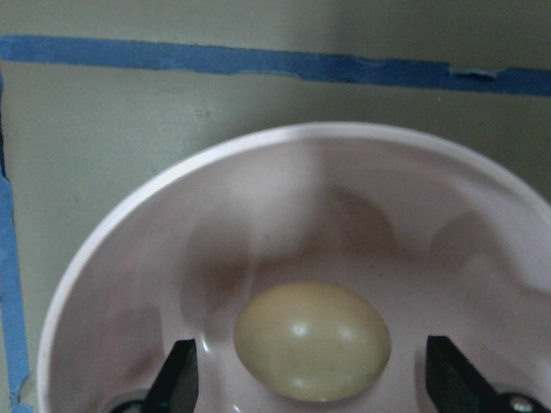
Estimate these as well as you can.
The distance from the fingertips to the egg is 3.1 centimeters.
